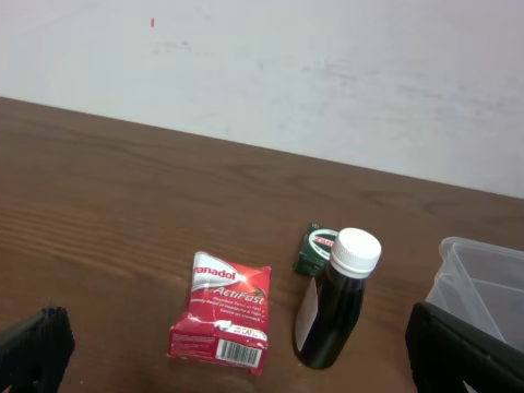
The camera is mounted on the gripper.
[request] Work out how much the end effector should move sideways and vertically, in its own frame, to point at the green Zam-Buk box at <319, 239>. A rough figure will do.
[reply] 9 centimeters to the right, 13 centimeters down
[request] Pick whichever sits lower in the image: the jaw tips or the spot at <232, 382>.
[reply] the spot at <232, 382>
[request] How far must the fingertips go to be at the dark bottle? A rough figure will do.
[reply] roughly 17 centimeters
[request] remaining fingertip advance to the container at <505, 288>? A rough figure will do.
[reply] roughly 15 centimeters
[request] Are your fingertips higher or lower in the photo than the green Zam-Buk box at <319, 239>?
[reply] lower
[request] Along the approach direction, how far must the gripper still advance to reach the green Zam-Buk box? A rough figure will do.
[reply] roughly 24 centimeters
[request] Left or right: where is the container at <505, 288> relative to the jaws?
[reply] right
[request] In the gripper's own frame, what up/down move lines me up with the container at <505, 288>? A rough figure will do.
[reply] 12 centimeters down
